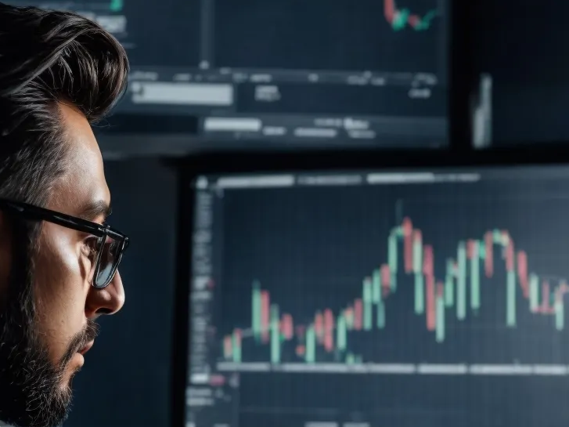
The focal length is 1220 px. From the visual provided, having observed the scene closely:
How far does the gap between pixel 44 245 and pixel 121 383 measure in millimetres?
791

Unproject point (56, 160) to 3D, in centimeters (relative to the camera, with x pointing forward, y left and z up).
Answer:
(109, 20, 5)

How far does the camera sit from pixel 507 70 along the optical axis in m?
2.02

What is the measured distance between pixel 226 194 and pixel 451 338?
38 cm

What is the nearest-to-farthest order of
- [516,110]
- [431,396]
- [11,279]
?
[11,279] → [431,396] → [516,110]

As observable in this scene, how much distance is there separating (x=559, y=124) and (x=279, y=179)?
0.51 meters

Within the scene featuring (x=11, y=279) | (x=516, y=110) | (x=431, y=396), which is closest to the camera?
(x=11, y=279)

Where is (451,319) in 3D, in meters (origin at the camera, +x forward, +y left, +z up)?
(1.71, -0.23, -0.15)

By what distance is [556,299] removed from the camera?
169cm

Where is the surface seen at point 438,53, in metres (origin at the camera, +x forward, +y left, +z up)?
(1.97, -0.24, 0.25)

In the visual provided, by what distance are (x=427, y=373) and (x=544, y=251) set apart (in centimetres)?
23

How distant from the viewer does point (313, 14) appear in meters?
1.97

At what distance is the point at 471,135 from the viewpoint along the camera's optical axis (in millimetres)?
1989

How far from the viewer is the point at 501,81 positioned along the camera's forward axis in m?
2.02

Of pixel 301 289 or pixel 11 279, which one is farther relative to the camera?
pixel 301 289

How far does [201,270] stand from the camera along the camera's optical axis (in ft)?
5.80

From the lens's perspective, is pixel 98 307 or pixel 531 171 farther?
pixel 531 171

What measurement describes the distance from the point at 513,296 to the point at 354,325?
0.73 ft

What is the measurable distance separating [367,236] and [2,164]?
80 cm

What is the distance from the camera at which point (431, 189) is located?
174 cm

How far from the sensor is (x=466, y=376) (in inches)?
66.9

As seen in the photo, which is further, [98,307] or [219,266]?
[219,266]

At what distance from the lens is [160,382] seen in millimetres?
1840
